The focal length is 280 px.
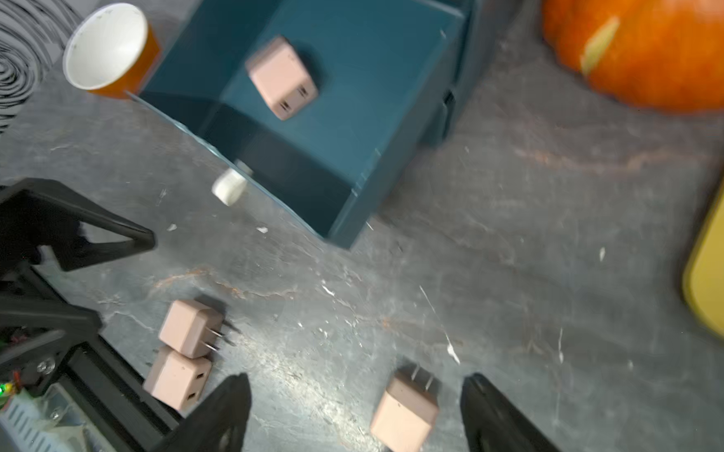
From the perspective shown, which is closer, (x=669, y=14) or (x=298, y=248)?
(x=669, y=14)

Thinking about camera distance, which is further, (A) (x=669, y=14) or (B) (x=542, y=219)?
(B) (x=542, y=219)

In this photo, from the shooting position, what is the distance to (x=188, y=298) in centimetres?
29.7

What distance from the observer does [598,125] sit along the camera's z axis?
0.270 metres

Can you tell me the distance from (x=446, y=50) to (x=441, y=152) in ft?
0.447

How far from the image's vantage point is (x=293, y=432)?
24.9 centimetres

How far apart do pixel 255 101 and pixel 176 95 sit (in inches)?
2.40

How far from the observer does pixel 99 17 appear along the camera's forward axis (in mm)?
351

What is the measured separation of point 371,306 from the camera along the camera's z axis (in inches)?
10.43

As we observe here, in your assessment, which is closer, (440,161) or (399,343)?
(399,343)

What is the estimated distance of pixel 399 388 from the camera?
0.222 meters

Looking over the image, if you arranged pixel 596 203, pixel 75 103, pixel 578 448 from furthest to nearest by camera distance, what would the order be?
pixel 75 103
pixel 596 203
pixel 578 448

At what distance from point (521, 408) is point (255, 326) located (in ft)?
0.817

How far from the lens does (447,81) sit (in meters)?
0.192

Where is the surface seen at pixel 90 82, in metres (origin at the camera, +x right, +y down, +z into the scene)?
(-0.348, -0.171, 0.345)

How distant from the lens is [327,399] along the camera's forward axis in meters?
0.251

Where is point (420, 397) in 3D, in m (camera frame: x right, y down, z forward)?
(0.046, 0.127, 0.218)

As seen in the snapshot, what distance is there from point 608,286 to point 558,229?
0.186ft

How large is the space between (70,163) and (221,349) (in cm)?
34.3

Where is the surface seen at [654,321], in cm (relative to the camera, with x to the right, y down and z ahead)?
(23.5, 7.2, 22.6)

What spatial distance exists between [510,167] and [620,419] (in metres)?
0.208

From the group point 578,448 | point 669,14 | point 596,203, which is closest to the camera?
point 669,14

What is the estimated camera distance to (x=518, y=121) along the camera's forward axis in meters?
0.284
